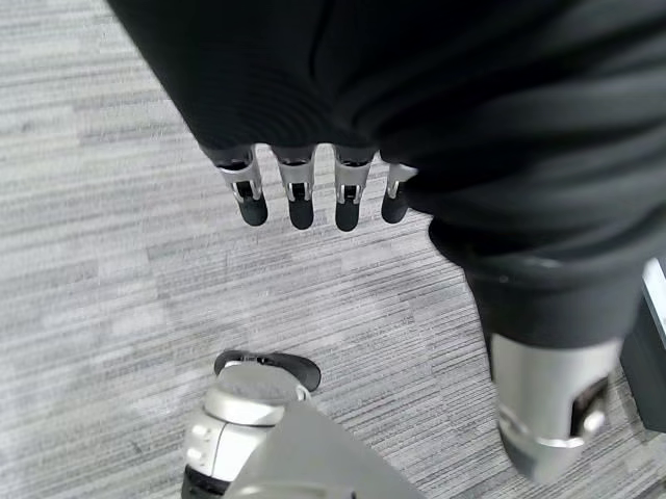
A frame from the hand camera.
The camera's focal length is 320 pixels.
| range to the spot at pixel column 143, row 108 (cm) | 62.7 |
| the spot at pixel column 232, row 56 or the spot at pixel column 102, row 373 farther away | spot at pixel column 102, row 373 |
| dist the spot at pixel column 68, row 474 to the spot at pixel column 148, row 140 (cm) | 57.8 |
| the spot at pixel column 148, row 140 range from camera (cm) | 61.8 |
